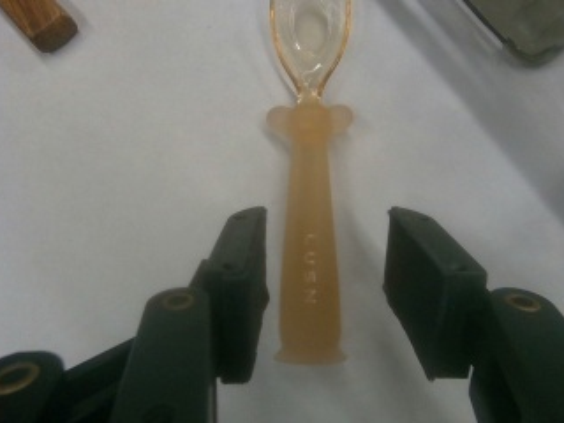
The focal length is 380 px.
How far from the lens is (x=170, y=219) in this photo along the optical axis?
0.130m

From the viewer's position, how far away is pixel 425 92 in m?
0.131

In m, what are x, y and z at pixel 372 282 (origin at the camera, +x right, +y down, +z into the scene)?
(0.029, 0.023, 0.123)

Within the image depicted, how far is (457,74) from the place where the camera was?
0.431 ft

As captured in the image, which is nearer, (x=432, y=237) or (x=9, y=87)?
(x=432, y=237)

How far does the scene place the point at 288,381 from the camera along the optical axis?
120 mm

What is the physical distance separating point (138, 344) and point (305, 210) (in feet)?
0.218

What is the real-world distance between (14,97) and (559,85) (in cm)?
19.3

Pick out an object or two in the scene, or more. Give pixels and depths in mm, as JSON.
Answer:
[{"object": "translucent orange spoon", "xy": [309, 245], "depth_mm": 111}]

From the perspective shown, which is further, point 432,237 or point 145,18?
point 145,18

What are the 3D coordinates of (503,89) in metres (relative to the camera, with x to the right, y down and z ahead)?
(0.076, -0.042, 0.130)

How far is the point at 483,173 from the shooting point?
126 millimetres

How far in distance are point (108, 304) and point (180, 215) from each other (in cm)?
3.7

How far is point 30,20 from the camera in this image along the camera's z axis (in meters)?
0.133

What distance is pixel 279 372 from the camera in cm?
12.1

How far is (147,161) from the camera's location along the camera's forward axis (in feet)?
0.438

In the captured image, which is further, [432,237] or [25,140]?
[25,140]

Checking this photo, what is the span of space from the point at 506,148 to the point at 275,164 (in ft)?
0.256
